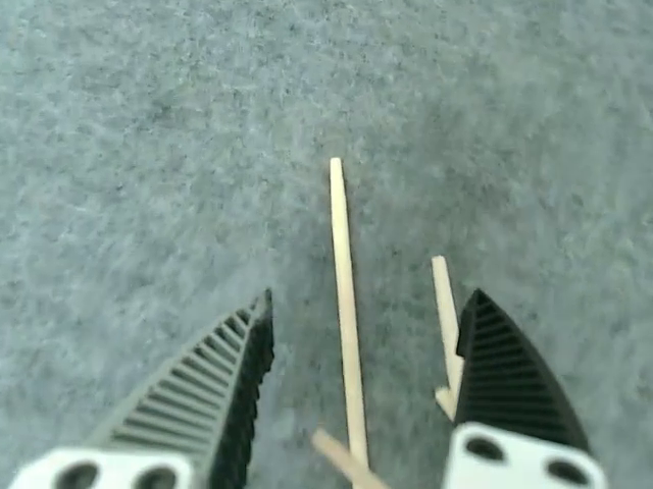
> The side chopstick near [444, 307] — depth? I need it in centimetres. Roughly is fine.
Around 17 cm
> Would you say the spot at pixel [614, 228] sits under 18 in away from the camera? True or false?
True
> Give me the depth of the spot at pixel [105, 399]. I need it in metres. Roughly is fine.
Around 0.16 m
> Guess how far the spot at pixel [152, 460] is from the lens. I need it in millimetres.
Around 73 mm
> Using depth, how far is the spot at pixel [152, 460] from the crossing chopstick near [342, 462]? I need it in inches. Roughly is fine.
Around 4 in
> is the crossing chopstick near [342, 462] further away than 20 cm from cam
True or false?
False
